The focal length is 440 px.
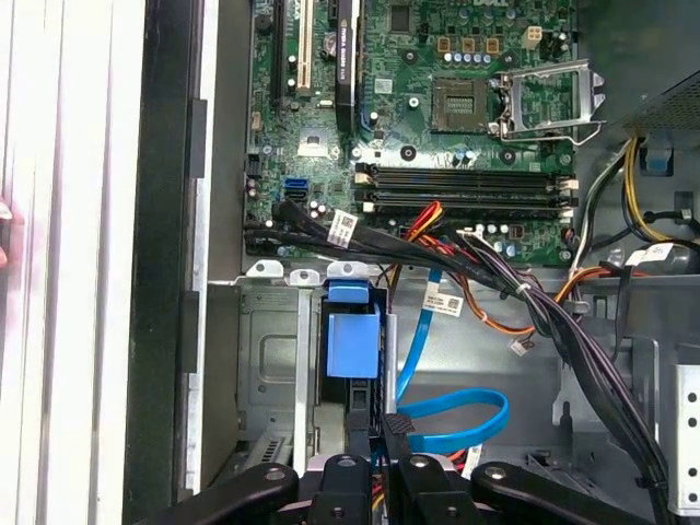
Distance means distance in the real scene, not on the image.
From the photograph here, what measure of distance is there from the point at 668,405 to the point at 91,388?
0.370 m

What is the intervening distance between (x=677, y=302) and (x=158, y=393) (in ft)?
0.809

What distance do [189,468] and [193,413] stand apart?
0.069ft

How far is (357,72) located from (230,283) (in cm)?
15.5

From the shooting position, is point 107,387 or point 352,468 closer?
point 352,468

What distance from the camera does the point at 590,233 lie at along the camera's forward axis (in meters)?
0.317

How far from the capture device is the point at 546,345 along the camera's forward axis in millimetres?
332

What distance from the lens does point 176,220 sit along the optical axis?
0.537ft

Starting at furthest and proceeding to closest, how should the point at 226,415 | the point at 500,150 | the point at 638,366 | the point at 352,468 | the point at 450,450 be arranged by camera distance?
the point at 500,150
the point at 226,415
the point at 638,366
the point at 450,450
the point at 352,468

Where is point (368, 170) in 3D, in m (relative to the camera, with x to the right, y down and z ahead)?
(0.015, -0.069, 0.307)

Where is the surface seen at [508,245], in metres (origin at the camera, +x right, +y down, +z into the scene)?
(0.118, -0.016, 0.318)

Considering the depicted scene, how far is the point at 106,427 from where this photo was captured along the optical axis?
0.333 metres

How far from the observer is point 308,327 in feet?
0.594

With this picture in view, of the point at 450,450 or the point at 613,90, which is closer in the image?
the point at 450,450

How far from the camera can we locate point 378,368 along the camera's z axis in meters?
0.185

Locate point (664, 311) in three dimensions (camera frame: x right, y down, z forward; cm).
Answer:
(16.7, 2.3, 22.6)

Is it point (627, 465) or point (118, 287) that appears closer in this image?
point (627, 465)

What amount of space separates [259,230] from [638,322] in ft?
0.771

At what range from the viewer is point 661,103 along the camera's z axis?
25.6 cm

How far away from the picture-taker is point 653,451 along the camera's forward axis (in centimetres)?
19.7

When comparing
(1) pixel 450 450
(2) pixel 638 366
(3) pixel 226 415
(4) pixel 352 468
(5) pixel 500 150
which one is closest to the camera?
(4) pixel 352 468

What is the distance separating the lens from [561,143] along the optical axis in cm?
32.2

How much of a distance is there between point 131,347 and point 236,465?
0.149 m
